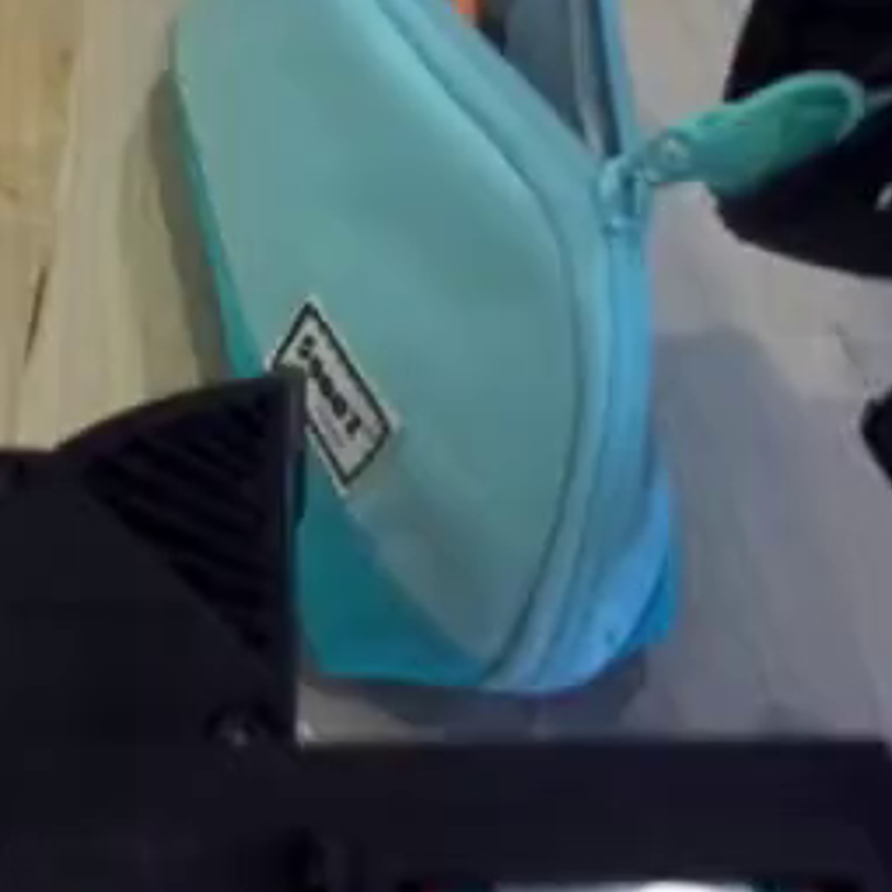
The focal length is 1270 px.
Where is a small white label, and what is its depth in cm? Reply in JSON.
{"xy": [351, 421], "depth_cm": 23.7}
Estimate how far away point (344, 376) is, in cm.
23.8
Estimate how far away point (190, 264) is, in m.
0.31
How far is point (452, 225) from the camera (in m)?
0.21
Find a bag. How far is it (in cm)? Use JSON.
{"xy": [421, 162], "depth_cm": 22.0}
